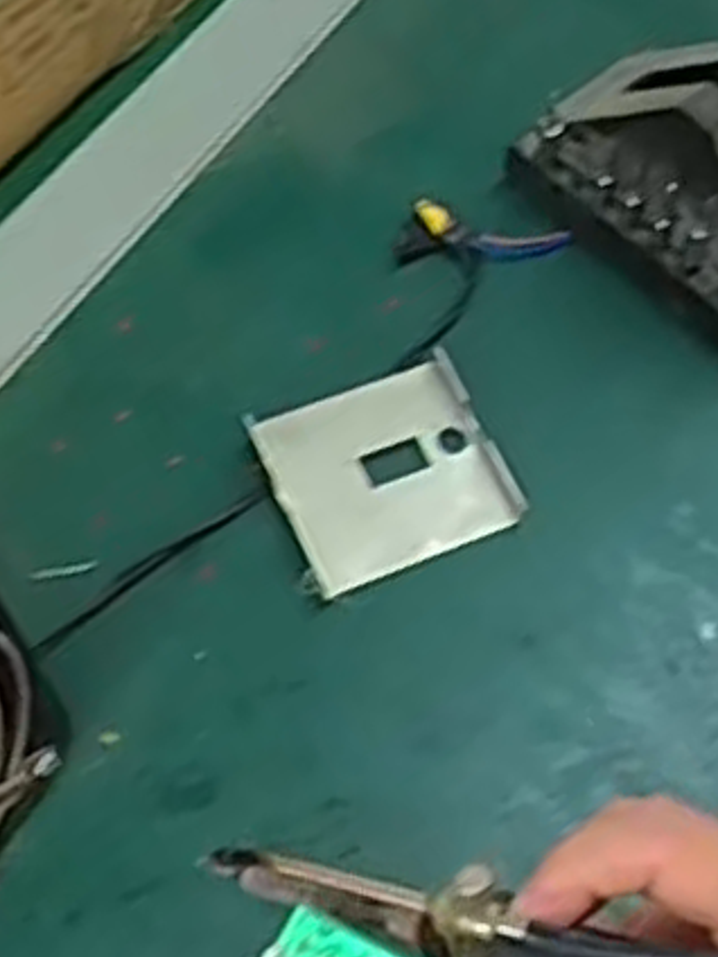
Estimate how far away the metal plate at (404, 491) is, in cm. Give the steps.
Edge pixels: (282, 516), (487, 433)
Physical span ≈ 7.0 cm
Span in pixels = √((487 - 282)² + (516 - 433)²) = 221 px
Focal length ≈ 1430 px
Depth = focal length · physical span / span in pixels = 1430 · 7.0 / 221 = 45.3 cm
